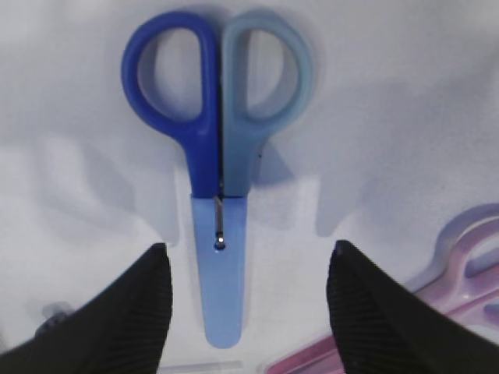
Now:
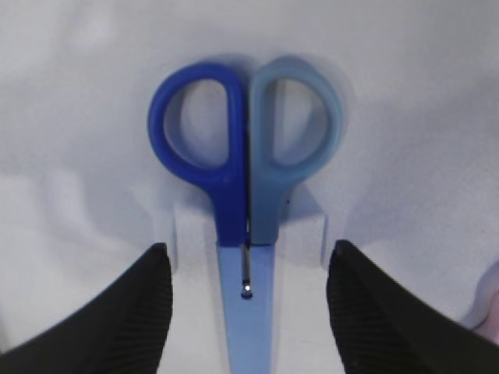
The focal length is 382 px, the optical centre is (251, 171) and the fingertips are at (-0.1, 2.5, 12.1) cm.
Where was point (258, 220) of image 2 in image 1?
[231, 173]
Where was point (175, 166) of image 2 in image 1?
[150, 117]
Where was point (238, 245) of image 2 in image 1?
[212, 197]
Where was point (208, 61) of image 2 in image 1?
[182, 10]
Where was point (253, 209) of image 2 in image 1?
[225, 161]
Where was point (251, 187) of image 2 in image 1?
[224, 139]
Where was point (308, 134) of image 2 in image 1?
[279, 88]
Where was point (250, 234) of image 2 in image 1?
[223, 187]
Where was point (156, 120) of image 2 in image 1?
[130, 70]
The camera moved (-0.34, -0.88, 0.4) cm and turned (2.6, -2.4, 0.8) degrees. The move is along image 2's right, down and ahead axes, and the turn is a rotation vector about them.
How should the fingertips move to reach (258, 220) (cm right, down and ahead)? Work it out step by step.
In image 1: (231, 173)
Lens distortion: small
With the camera's turn undone = (231, 173) rotated by (-2.6, 2.4, -0.8) degrees = (247, 191)
Parallax in y = 191 - 220 = -29 px
Pixels from centre = 191 - 171 = 20 px
Depth = (focal length * move down - pixels from centre * move ahead) / parallax = (382 * (-0.88) - 20 * 0.4) / (-29) = (-336.16 - 8) / (-29) = -344.16 / (-29) = 11.9 cm
Right of the camera = (x - centre x) * depth / focal length = (258 - 251) * 11.9 / 382 = 0.2 cm
Down from the camera = (y - centre y) * depth / focal length = (220 - 171) * 11.9 / 382 = 1.5 cm
Offset = (right, down, depth) - fingertips = (0.2, 1.5, 11.9) - (-0.1, 2.5, 12.1) = (0.3, -1.0, -0.2) cm
Between the fingers? maybe
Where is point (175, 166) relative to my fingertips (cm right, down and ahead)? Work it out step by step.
In image 1: (150, 117)
Lens distortion: small
With the camera's turn undone = (150, 117) rotated by (-2.6, 2.4, -0.8) degrees = (167, 136)
Parallax in y = 136 - 166 = -30 px
Pixels from centre = 136 - 171 = -35 px
Depth = (focal length * move down - pixels from centre * move ahead) / parallax = (382 * (-0.88) - (-35) * 0.4) / (-30) = (-336.16 - (-14)) / (-30) = -322.16 / (-30) = 10.7 cm
Right of the camera = (x - centre x) * depth / focal length = (175 - 251) * 10.7 / 382 = -2.1 cm
Down from the camera = (y - centre y) * depth / focal length = (166 - 171) * 10.7 / 382 = -0.1 cm
Offset = (right, down, depth) - fingertips = (-2.1, -0.1, 10.7) - (-0.1, 2.5, 12.1) = (-2.0, -2.6, -1.4) cm
Between the fingers? no
